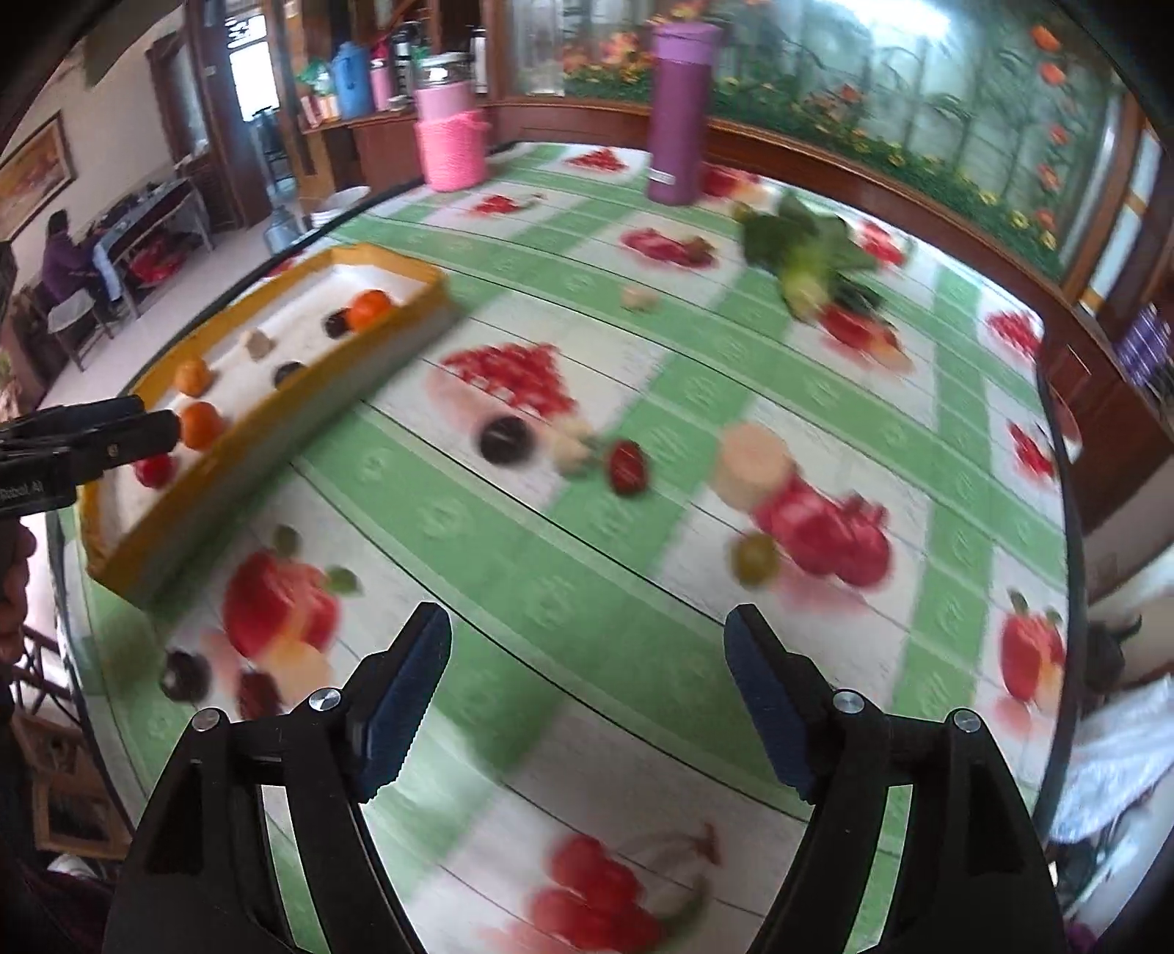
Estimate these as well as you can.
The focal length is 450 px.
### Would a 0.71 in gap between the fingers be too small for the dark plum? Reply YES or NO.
YES

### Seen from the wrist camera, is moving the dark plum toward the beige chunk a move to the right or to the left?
right

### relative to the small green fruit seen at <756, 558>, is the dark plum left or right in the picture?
left

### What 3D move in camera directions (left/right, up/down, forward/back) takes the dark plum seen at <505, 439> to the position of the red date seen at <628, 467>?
2.4 in right, then 0.6 in down, then 1.1 in back

